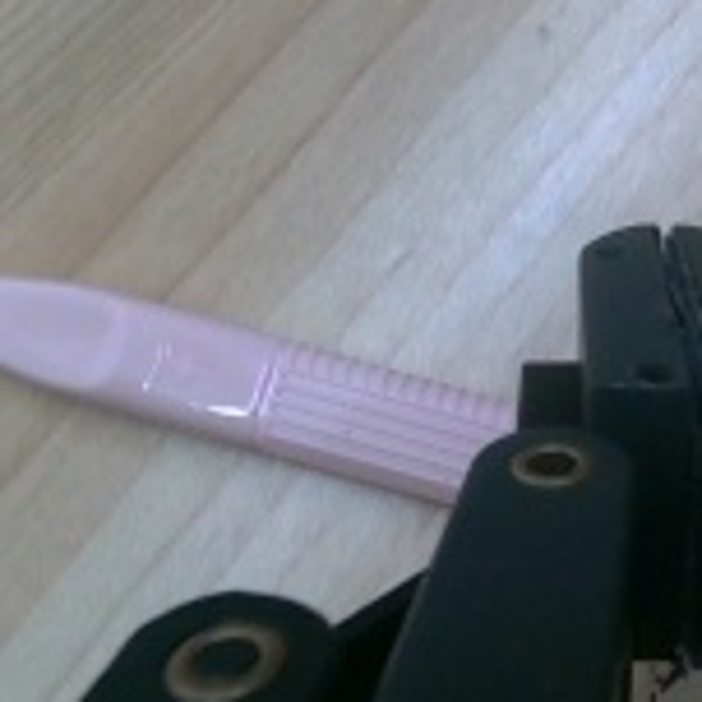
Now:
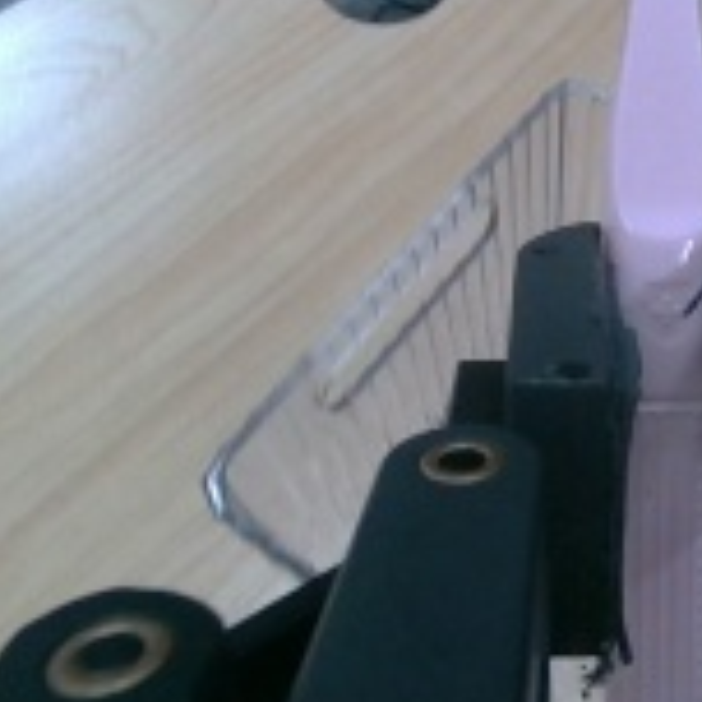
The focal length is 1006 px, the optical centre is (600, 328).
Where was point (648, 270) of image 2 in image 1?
moved
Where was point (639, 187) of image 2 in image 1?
moved
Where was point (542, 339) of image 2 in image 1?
on the gripper
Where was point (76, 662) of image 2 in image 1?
on the gripper
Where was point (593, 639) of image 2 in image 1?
on the gripper
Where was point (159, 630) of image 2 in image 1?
on the gripper
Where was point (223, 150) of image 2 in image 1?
out of view
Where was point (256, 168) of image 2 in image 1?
out of view
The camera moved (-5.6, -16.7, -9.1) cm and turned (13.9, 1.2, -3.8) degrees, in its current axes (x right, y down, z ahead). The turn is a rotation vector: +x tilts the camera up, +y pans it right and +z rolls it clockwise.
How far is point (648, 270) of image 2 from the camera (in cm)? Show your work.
Same point in image 1: it moved, so can't triangulate
Depth by eye ≈ 10.1 cm
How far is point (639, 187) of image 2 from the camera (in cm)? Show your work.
Same point in image 1: it moved, so can't triangulate
Depth by eye ≈ 10.2 cm
